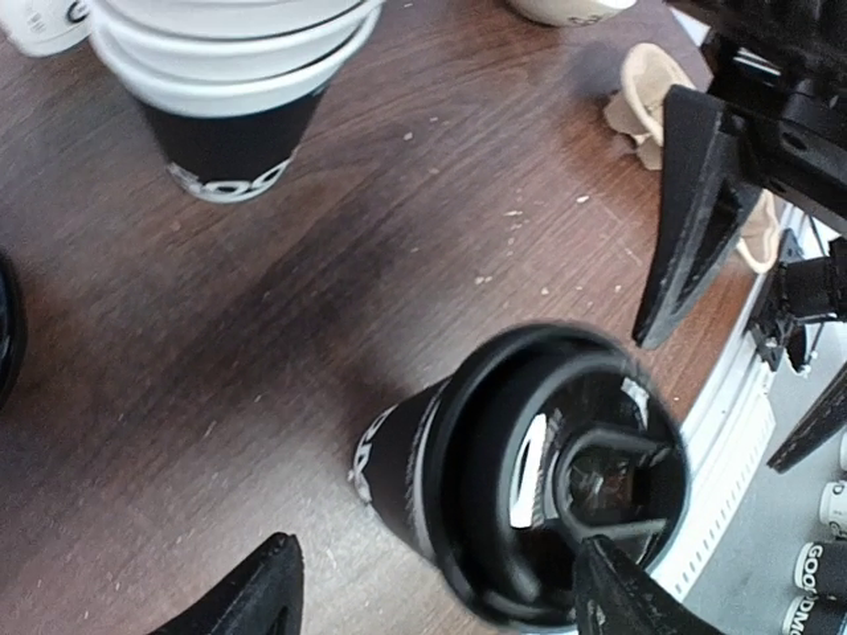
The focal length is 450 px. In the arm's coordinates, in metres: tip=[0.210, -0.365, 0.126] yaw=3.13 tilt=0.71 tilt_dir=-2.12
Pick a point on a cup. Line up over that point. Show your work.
Cup: pixel (530, 476)
Going straight down, the gripper lands at: (440, 561)
Gap right in the picture: about 0.020 m
Gap up in the picture: about 0.020 m
Picture right, in the arm's axes = (cos(yaw), sin(yaw)) = (cos(3.13), sin(3.13)) = (-1.000, 0.012)
Picture up, in the arm's axes = (-sin(yaw), cos(yaw)) = (-0.012, -1.000)
Move = gap right * picture right + gap up * picture up = 0.020 * (-1.000, 0.012) + 0.020 * (-0.012, -1.000) = (-0.020, -0.020) m
Goal = tip + move = (0.210, -0.365) + (-0.020, -0.020) = (0.190, -0.385) m
Length of the move = sqrt((-0.020)^2 + (-0.020)^2) = 0.028 m
Lined up before the move (within 0.02 m)? 0.028 >= 0.02, so no
